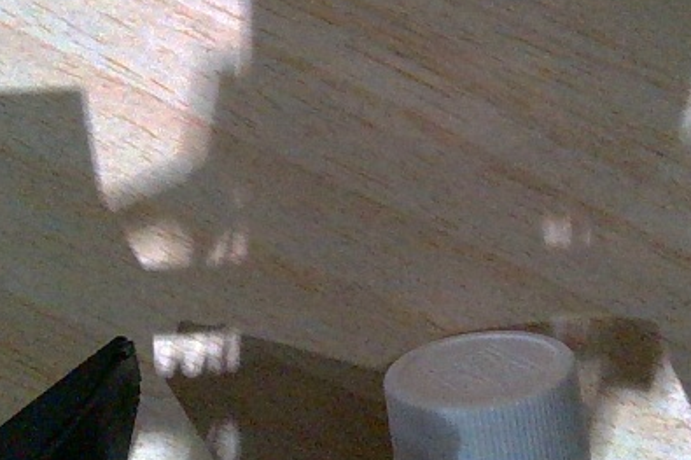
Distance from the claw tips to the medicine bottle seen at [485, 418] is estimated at 13 mm.
